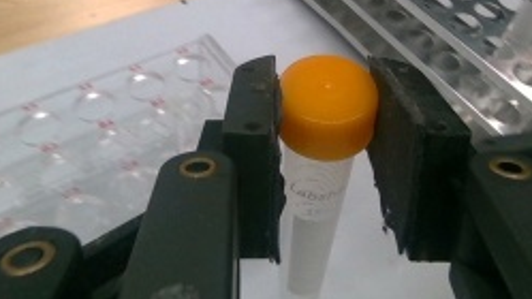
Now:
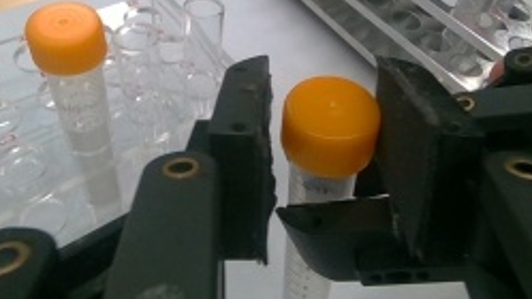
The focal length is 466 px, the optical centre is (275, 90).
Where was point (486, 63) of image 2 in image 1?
[524, 112]
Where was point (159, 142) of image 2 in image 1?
hidden
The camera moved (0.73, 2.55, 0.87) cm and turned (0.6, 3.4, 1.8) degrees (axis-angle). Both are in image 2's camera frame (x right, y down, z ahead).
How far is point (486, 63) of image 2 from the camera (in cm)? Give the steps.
In image 1: (524, 112)
Lens distortion: small
Corrected for the turn = (524, 112) rotated by (-0.6, -3.4, -1.8) degrees = (490, 109)
Shift in y = 109 − 63 = 46 px
Pixels from centre = 109 − 90 = 19 px
Depth = (focal length × move down − pixels from centre × move ahead) / shift = (466 × 2.55 − 19 × 0.87) / 46 = (1188.3 − 16.53) / 46 = 1171.77 / 46 = 25.5 cm
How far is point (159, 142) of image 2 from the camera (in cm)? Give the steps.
In image 1: hidden, so can't triangulate
Depth by eye ≈ 17.4 cm
